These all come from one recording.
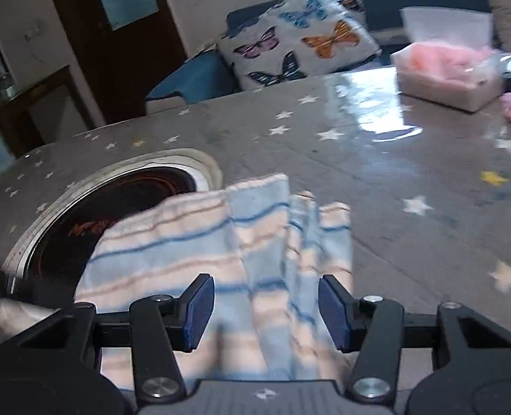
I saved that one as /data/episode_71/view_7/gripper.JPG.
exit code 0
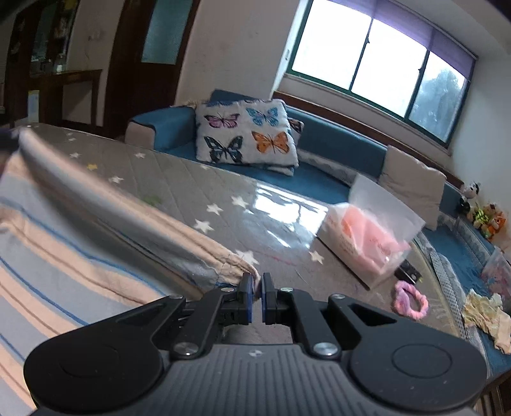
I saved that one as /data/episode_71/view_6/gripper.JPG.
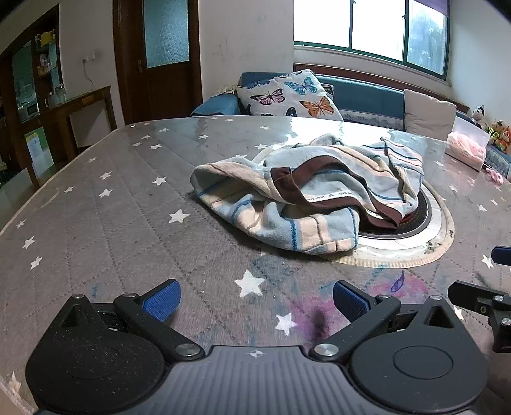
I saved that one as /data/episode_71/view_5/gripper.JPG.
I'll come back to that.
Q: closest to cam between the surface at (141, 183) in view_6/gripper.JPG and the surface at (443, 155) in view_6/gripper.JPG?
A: the surface at (141, 183) in view_6/gripper.JPG
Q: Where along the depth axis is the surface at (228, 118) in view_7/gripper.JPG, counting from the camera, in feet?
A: 1.7ft
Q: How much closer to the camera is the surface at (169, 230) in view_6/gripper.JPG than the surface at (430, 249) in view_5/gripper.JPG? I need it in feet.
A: 0.2ft
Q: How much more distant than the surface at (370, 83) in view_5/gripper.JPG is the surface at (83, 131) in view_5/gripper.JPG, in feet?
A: 1.2ft
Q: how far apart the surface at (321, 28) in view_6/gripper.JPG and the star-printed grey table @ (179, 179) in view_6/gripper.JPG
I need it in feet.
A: 8.3ft
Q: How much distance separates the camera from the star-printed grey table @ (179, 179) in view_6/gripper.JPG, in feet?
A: 1.3ft
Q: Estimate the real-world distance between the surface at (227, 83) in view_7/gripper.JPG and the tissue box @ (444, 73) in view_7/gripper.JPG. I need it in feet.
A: 4.7ft
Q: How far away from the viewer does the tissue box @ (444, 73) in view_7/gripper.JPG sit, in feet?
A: 1.1ft
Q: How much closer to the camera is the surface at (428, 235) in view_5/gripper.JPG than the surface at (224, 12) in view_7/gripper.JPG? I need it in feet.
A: 5.4ft
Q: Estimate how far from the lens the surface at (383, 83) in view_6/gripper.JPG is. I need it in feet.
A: 6.4ft
